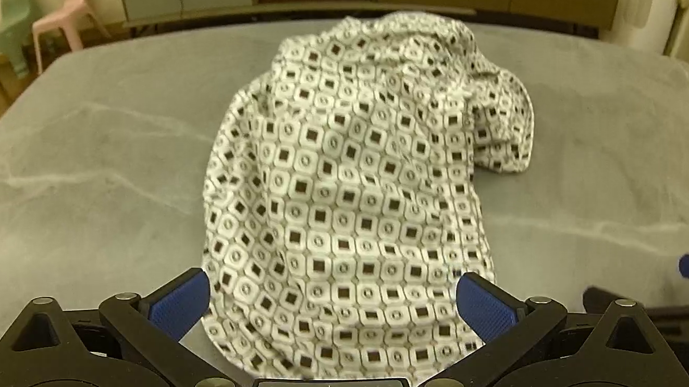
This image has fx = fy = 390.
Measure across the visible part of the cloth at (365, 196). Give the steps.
Actual span: about 19.3 cm
Edge pixels: (204, 186), (479, 203)
Span in the image = sqrt((479 - 204)^2 + (203 - 186)^2) = 276 px
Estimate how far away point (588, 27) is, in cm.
150.9
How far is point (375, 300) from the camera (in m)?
0.22
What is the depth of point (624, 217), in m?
0.27
